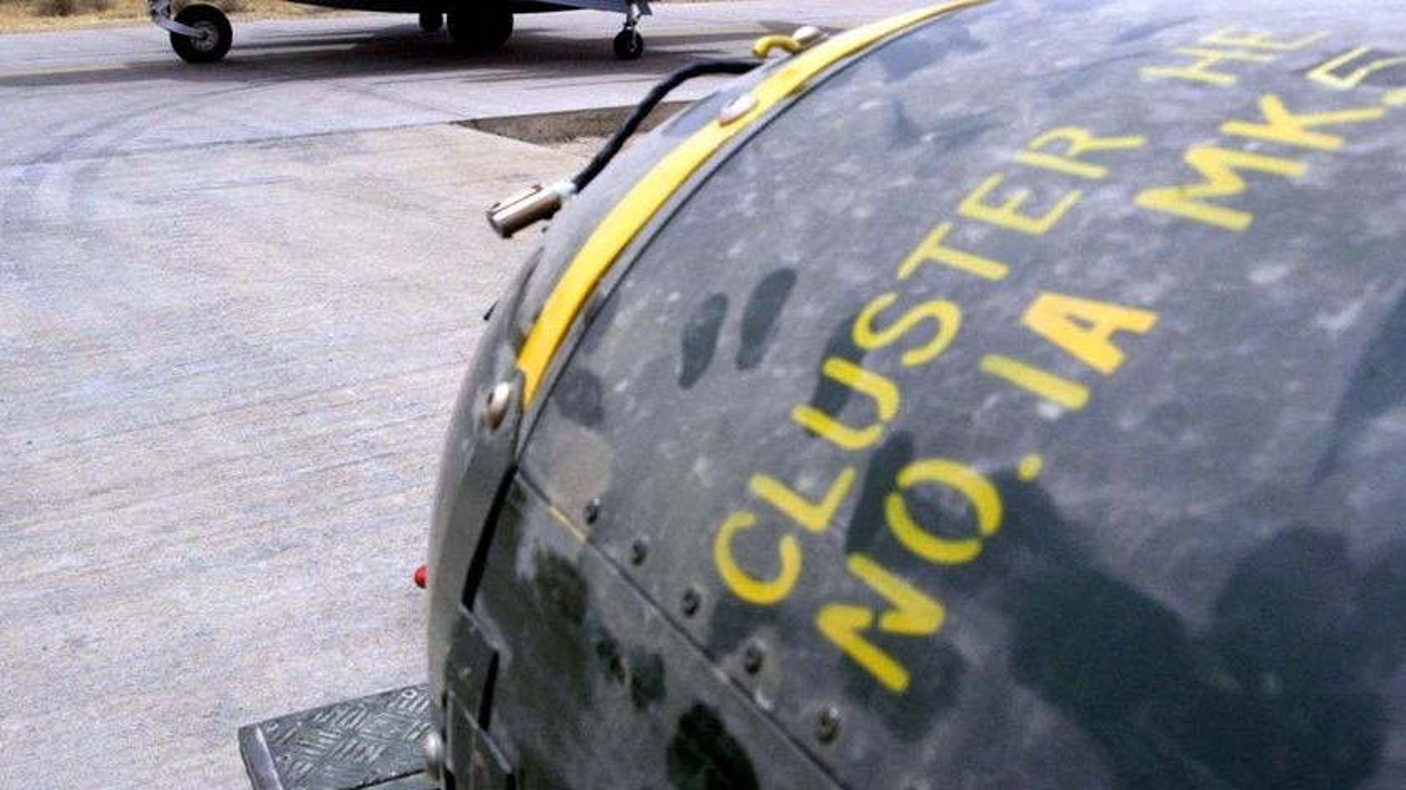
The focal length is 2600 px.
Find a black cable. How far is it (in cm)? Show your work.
Location: (650, 106)
Endpoints: (571, 178), (757, 61)
Span in pixels = sqrt((757 - 571)**2 + (178 - 61)**2) = 220 px
Actual span ~ 13.0 cm
Depth = focal length * actual span / span in pixels = 2600 * 13.0 / 220 = 153.6 cm
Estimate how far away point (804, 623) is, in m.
1.136
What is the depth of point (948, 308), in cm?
115.9
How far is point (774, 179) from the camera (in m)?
1.304
